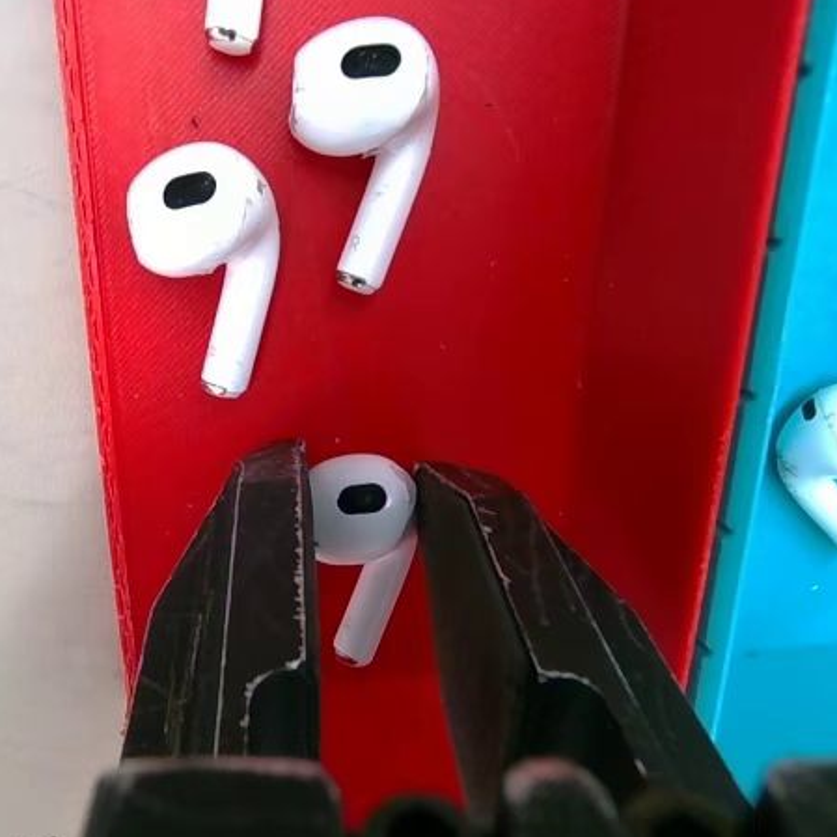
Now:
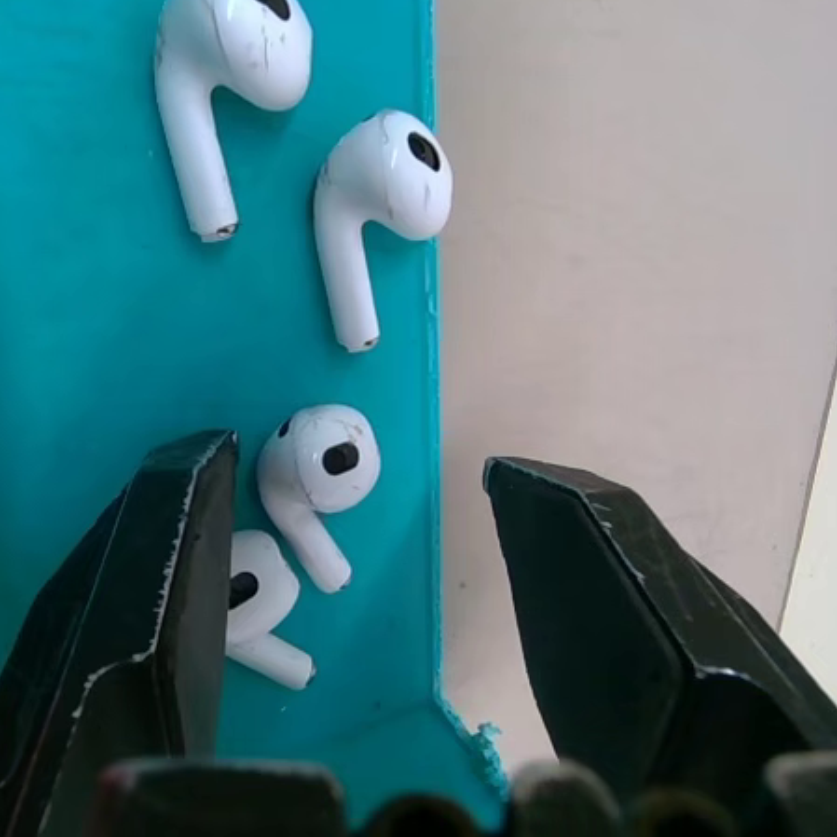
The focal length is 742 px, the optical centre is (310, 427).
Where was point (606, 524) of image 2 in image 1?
on the gripper
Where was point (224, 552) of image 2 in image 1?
on the gripper
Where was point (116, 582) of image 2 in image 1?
on the gripper
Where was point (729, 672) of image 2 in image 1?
on the gripper
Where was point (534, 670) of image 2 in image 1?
on the gripper
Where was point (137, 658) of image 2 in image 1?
on the gripper
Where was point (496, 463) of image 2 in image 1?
on the gripper
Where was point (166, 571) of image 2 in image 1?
on the gripper
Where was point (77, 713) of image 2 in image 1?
on the gripper
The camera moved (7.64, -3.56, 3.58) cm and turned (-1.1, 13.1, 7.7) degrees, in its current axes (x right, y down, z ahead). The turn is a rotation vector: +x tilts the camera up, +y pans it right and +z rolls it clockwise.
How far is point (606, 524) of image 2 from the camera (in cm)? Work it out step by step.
Match in image 1: it moves with the camera, so can't triangulate
Depth by eye ≈ 7.3 cm
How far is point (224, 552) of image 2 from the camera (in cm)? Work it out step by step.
Match in image 1: it moves with the camera, so can't triangulate
Depth by eye ≈ 8.6 cm
